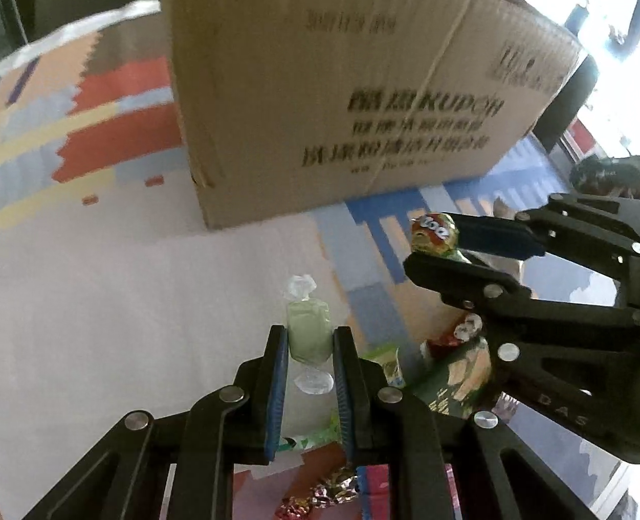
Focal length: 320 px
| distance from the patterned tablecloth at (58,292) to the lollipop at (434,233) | 8.6 in |
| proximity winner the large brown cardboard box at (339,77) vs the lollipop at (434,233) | the large brown cardboard box |
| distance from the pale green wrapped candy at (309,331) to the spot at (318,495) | 3.3 in |
